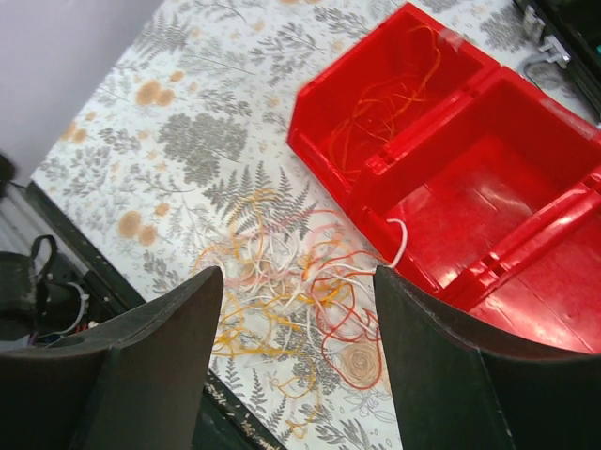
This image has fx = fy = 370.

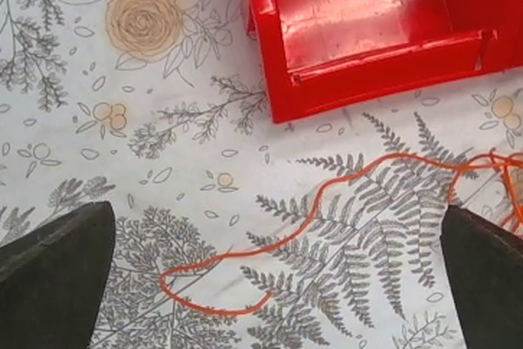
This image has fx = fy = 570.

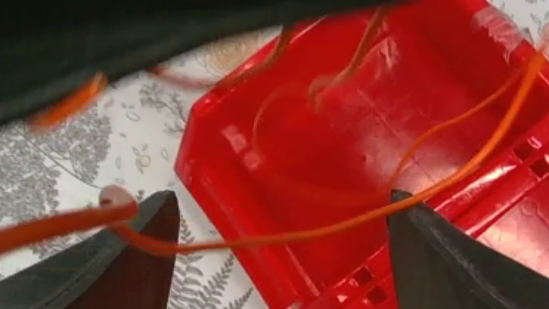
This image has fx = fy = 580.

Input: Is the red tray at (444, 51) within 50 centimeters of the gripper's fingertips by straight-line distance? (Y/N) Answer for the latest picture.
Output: Y
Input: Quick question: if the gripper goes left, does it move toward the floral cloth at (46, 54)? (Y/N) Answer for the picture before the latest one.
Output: Y
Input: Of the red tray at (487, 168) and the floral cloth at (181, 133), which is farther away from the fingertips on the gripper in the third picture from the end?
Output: the floral cloth
